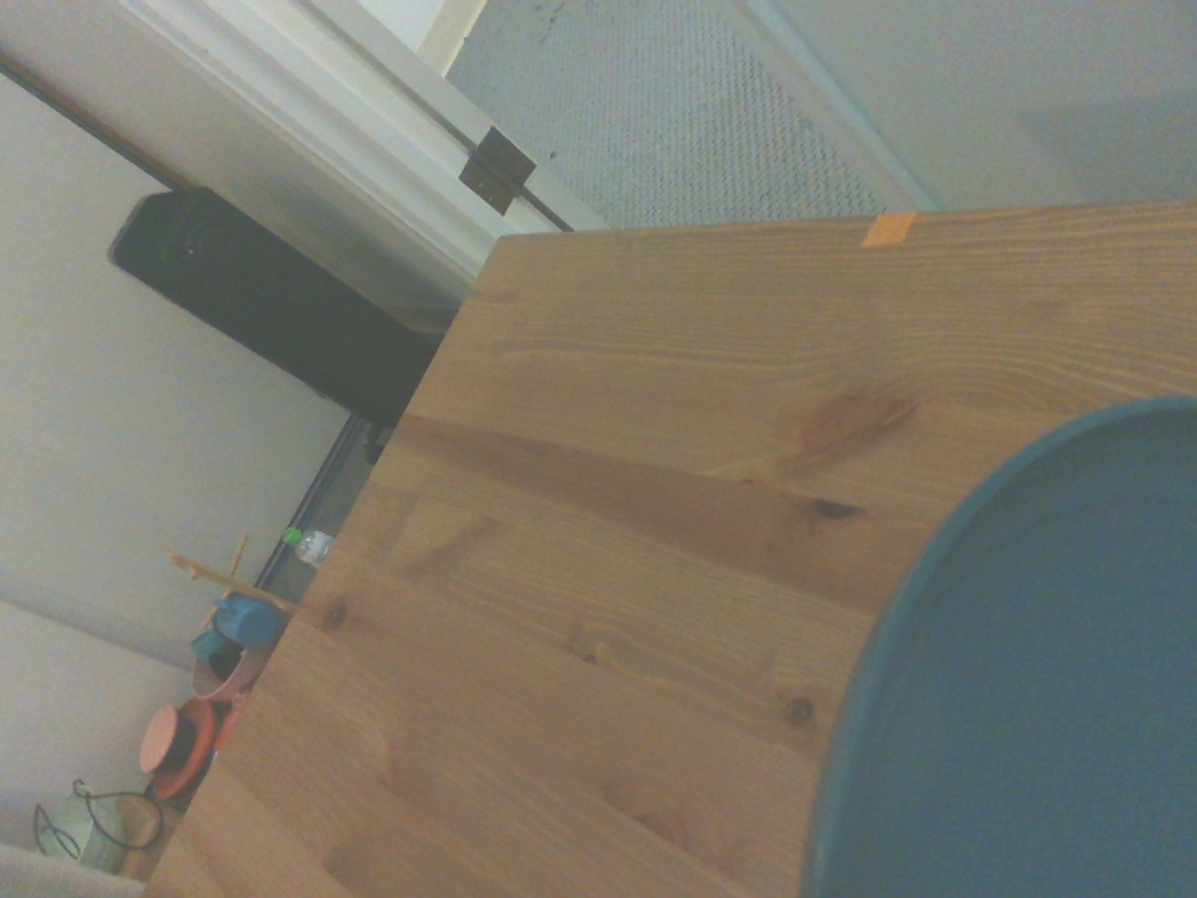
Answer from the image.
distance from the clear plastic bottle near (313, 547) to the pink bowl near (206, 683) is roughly 37.3 cm
